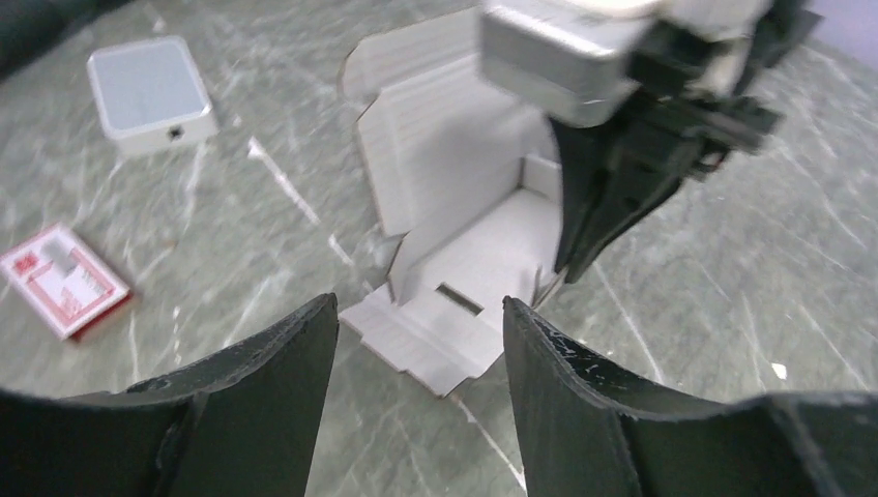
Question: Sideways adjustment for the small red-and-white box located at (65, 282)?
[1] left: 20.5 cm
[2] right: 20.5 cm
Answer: 1

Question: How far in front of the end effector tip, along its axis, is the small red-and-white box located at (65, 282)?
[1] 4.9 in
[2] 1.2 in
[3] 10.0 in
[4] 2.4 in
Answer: 4

